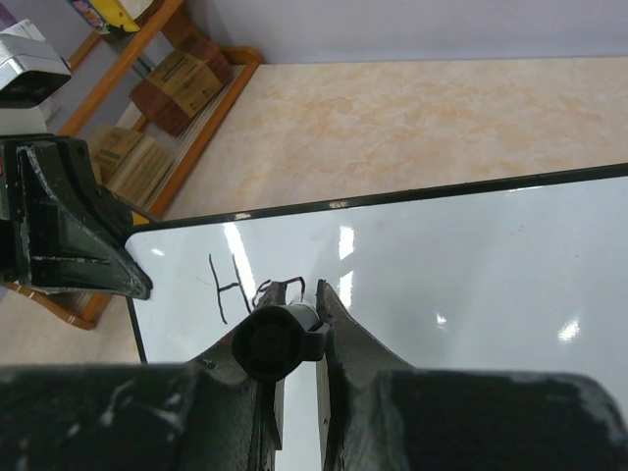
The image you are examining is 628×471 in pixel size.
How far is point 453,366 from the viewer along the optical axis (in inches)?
7.42

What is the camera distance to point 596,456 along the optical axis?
0.099 feet

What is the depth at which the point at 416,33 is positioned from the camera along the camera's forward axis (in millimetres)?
498

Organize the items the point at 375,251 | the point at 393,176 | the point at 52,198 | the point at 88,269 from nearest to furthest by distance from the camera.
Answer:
the point at 375,251 → the point at 52,198 → the point at 88,269 → the point at 393,176

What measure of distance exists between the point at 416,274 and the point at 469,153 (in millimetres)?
284

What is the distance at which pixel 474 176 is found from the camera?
0.410 meters

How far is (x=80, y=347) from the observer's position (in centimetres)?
51.5

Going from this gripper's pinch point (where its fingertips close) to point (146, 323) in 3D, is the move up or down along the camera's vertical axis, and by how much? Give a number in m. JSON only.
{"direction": "down", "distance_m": 0.041}

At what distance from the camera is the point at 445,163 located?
43.0 centimetres

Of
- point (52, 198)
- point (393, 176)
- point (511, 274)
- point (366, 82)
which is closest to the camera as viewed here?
point (511, 274)

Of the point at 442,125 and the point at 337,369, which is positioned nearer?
the point at 337,369

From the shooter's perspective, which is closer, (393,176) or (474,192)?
(474,192)

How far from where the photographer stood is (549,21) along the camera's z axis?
41.7cm

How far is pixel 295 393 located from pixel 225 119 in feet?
1.626

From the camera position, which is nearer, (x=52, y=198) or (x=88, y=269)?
(x=52, y=198)

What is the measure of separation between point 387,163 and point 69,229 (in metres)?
0.335

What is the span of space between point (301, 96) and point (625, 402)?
51.6 centimetres

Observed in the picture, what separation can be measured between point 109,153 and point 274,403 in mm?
588

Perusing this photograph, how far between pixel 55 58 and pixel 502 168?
0.397 m

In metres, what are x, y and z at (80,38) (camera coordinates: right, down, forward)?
(-0.381, -0.327, 0.622)

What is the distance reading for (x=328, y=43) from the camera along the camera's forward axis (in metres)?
0.570

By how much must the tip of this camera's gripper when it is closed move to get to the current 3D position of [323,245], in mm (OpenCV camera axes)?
(9, -16, 61)

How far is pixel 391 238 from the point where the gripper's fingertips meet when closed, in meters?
0.066

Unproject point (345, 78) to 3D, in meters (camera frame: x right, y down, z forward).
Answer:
(0.047, -0.229, 0.550)

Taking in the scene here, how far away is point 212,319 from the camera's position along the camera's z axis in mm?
256

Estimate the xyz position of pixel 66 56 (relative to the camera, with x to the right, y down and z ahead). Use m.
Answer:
(-0.393, -0.290, 0.605)

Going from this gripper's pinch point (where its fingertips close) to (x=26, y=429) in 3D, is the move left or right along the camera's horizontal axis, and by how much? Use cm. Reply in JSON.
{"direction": "left", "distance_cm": 2.0}
